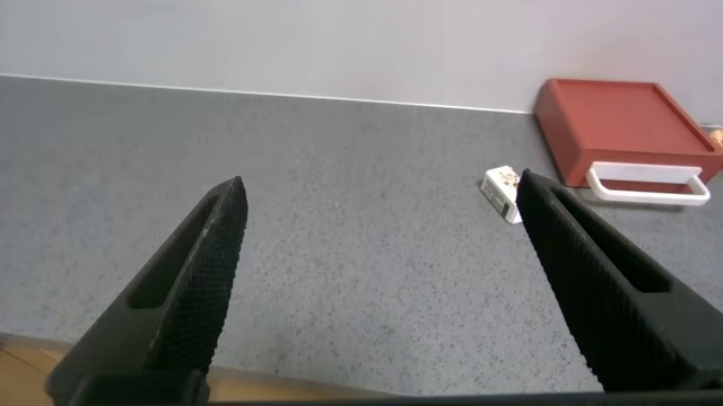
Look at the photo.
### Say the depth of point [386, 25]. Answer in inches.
~26.0 in

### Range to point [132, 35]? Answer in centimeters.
~74.8 cm

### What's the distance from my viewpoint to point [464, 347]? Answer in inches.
~15.9 in

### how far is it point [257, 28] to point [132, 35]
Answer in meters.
~0.276 m

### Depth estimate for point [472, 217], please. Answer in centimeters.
~53.9 cm

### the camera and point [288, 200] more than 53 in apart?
No

